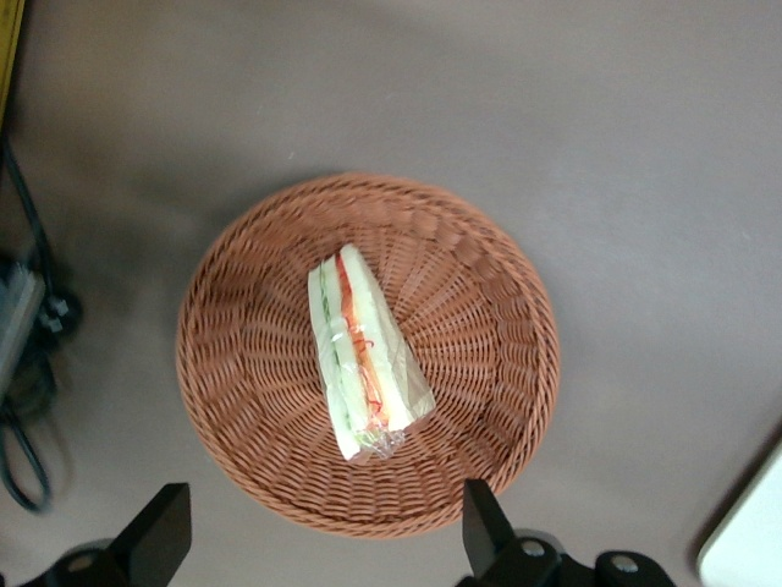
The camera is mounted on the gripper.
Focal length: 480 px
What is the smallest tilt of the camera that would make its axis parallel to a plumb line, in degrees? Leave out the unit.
12
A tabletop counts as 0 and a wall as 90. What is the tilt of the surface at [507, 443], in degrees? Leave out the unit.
66
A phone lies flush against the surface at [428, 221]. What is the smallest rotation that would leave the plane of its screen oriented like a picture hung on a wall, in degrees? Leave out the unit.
27
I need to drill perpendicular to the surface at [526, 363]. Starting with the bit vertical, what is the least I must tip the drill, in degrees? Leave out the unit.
62
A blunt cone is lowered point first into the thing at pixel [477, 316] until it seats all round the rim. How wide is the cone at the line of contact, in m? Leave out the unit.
0.272
